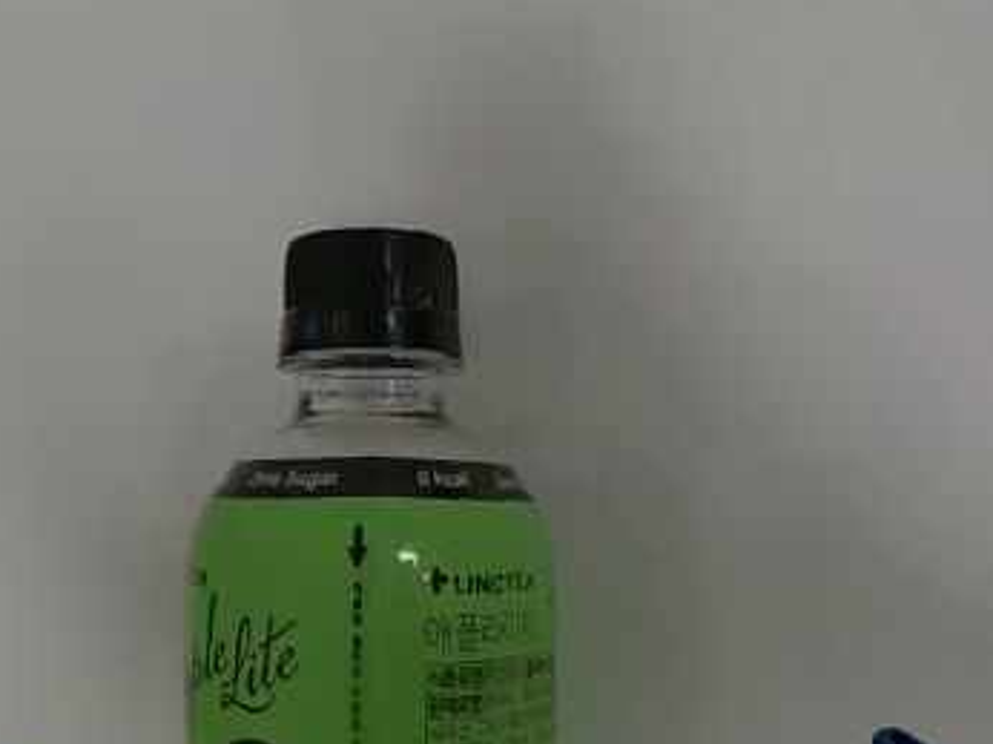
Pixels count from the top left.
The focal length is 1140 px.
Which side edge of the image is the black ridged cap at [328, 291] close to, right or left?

left

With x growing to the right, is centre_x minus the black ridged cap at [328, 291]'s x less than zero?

no

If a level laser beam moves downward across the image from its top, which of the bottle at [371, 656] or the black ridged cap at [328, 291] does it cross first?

the black ridged cap

